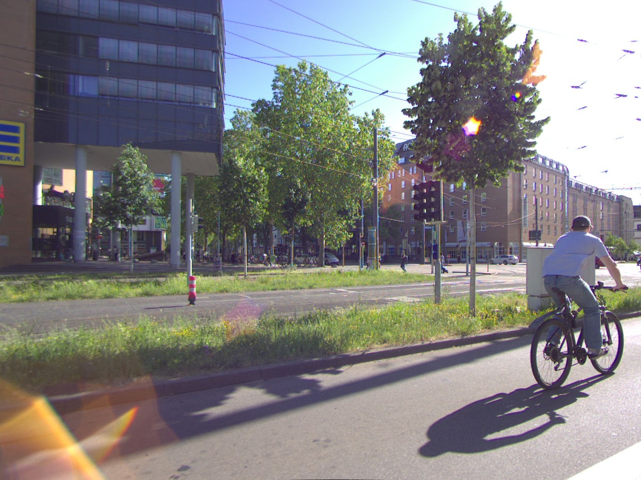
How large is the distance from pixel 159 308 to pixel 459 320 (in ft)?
25.9

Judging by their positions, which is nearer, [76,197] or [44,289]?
[44,289]

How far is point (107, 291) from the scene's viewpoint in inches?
538

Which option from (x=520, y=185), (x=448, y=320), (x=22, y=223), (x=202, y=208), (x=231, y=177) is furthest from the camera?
(x=520, y=185)

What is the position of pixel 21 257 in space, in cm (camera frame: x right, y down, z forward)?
(-2161, 120, 2962)

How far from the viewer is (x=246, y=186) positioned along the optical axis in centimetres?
2020

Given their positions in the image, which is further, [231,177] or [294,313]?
[231,177]

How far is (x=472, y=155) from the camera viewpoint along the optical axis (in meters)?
7.67

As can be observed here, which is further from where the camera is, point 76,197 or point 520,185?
point 520,185

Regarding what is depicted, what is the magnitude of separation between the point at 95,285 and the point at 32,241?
27.3 meters

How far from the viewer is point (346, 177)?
45673 mm

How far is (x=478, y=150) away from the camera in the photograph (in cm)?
794

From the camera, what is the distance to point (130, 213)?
2701 cm

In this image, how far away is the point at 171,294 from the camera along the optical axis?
552 inches

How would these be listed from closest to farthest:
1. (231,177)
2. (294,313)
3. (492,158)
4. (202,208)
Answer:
(492,158)
(294,313)
(231,177)
(202,208)

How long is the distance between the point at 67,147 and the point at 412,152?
36.4 meters

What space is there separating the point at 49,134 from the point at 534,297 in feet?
127

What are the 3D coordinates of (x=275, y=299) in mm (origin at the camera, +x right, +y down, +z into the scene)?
(-1403, 1793, 12509)

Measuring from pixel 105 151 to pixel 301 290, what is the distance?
2966 centimetres

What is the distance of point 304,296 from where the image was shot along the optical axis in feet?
43.2

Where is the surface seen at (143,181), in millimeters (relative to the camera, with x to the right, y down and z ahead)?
(-11775, -3760, 26933)

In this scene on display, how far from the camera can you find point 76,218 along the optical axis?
33662mm

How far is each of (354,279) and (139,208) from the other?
16038 mm
